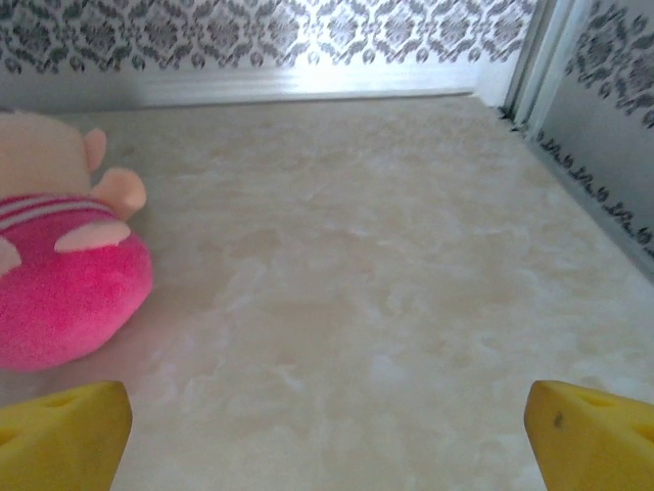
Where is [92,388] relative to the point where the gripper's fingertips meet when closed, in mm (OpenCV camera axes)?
(-50, -6, -9)

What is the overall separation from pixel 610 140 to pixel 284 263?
0.335m

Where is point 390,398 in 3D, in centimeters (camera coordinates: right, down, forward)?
(3.2, 7.4, 20.1)

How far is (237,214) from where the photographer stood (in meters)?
0.302

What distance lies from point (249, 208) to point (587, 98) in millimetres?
355

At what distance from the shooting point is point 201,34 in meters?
0.396

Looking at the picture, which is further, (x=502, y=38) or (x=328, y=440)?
(x=502, y=38)

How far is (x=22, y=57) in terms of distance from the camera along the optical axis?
0.389 metres

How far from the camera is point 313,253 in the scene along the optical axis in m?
0.274

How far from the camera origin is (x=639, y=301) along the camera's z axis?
24.9 centimetres

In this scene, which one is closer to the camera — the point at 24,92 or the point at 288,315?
the point at 288,315

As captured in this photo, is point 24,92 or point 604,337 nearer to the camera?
point 604,337

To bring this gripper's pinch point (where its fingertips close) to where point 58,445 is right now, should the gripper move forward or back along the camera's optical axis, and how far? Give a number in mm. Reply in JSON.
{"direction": "back", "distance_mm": 23}

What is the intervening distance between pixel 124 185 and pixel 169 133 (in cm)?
17.3

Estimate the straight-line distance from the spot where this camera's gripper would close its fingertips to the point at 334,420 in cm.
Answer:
11.0

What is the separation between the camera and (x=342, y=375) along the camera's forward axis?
0.210 meters

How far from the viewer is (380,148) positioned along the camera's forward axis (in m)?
0.375

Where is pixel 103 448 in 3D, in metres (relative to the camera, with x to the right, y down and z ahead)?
(-0.047, 0.042, 0.084)

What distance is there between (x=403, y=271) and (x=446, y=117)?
23.5 cm

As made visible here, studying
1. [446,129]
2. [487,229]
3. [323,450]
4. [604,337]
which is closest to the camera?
[323,450]

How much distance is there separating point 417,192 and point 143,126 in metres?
0.275

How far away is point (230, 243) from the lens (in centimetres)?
27.8

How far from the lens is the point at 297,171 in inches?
13.58

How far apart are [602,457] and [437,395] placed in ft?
0.453

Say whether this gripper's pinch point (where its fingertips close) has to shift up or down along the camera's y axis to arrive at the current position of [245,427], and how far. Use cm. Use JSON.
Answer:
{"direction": "down", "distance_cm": 4.9}

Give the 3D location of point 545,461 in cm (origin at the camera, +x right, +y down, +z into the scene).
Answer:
(4.8, 4.7, 8.8)

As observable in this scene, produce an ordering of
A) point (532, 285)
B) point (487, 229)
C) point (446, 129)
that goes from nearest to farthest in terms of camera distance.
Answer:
point (532, 285), point (487, 229), point (446, 129)
